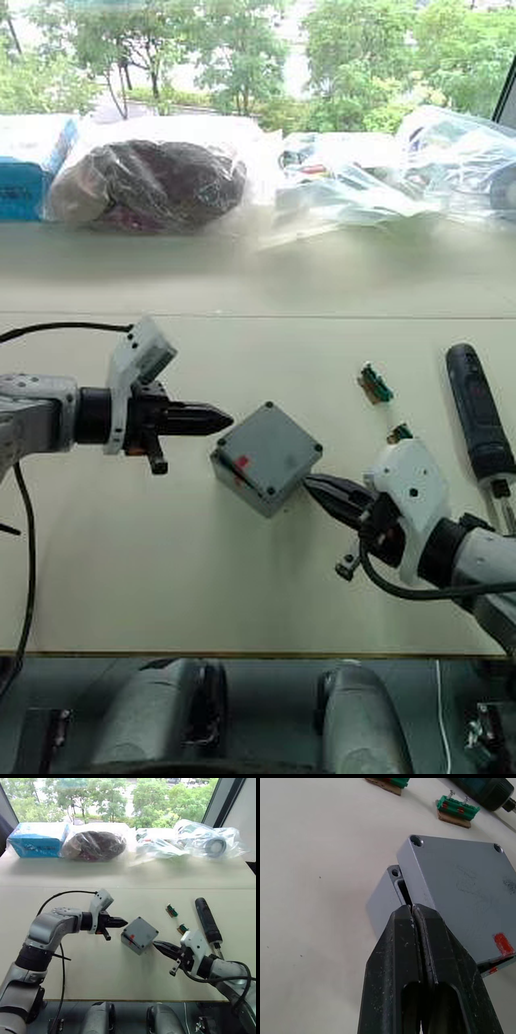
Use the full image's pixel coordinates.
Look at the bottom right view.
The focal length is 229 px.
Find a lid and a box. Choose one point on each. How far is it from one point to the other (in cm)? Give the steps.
Lid: pixel (471, 898), depth ≈ 11.3 cm
Box: pixel (385, 898), depth ≈ 12.4 cm
Difference across the image ≈ 4.3 cm
Depth difference = 12.4 − 11.3 = 1.1 cm
Total distance = √(difference across the image² + depth difference²) = √(4.3² + 1.1²) = 4.4 cm
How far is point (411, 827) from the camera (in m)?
0.22
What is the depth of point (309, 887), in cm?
14.7
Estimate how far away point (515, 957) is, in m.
0.12
